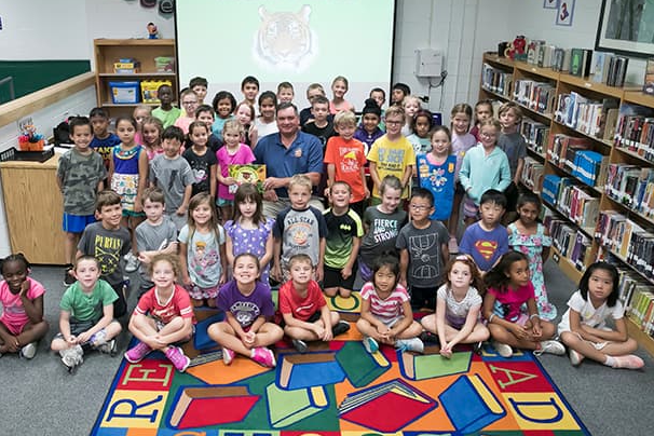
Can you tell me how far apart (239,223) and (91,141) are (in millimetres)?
1546

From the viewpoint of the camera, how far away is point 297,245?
392 centimetres

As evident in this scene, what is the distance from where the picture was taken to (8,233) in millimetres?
4479

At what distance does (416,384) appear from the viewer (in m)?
3.31

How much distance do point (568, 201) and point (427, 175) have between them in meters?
1.29

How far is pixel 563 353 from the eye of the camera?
3.67 m

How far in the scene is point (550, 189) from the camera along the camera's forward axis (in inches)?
204

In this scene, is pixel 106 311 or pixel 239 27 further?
pixel 239 27

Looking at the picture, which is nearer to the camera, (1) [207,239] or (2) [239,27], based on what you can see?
(1) [207,239]

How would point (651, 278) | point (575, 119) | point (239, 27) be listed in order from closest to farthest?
point (651, 278)
point (575, 119)
point (239, 27)

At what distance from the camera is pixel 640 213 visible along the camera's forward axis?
3.90 m

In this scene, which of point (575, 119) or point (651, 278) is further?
point (575, 119)

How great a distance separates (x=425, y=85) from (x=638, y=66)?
3266mm

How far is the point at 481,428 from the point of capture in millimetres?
2995

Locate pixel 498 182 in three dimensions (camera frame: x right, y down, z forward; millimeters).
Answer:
(1339, -276, 4543)

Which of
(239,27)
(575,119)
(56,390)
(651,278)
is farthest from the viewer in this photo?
(239,27)

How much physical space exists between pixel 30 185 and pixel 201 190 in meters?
1.33

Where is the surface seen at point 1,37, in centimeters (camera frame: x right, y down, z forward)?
(-471, -261, 809)

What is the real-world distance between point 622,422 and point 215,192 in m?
3.03

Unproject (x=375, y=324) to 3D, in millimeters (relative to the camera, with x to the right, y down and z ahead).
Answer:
(300, 667, 3637)

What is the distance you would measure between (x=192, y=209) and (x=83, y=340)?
1.04 metres

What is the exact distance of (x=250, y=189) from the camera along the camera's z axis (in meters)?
3.87

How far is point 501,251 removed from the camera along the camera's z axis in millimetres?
3940
